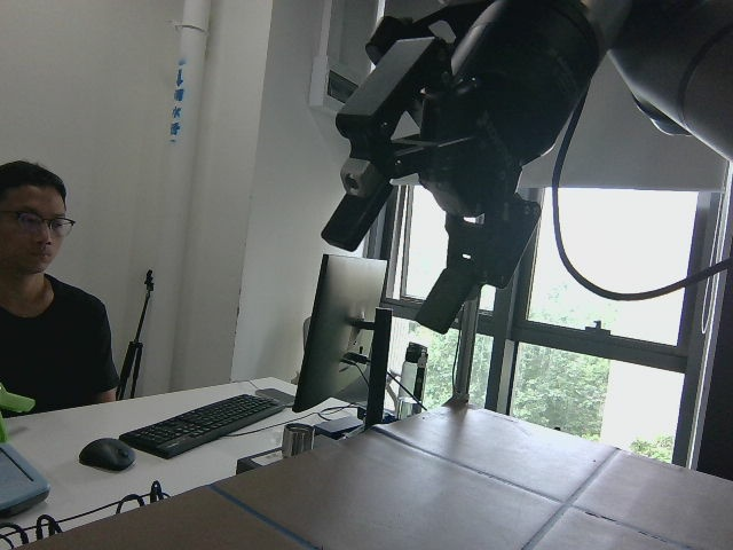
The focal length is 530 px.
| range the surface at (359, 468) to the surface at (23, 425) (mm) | 779 |
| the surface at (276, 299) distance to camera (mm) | 2618 |
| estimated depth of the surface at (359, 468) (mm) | 896 |
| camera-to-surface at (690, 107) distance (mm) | 319 |
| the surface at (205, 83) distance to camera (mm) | 2552 |
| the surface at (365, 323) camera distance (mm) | 1295 |
